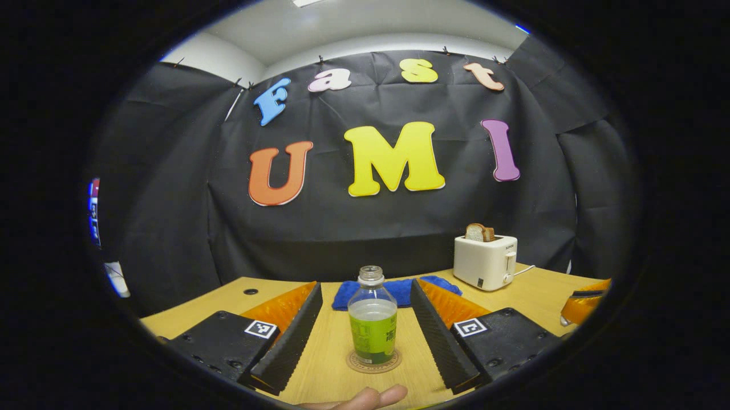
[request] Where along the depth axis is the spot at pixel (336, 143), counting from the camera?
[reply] 0.61 m
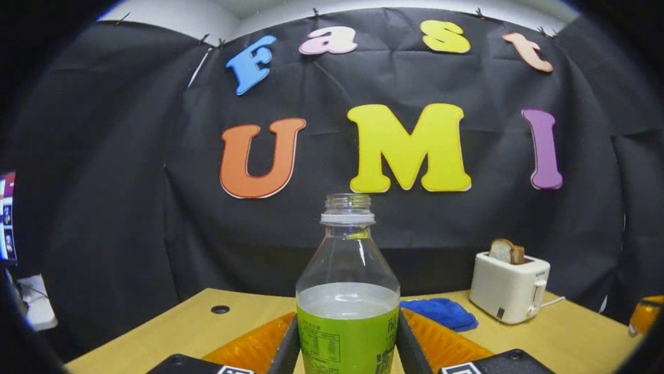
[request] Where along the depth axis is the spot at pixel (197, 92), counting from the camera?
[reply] 0.78 m
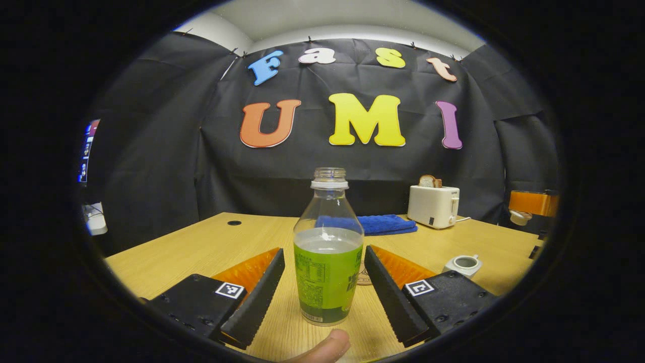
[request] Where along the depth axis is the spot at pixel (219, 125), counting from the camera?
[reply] 0.64 m
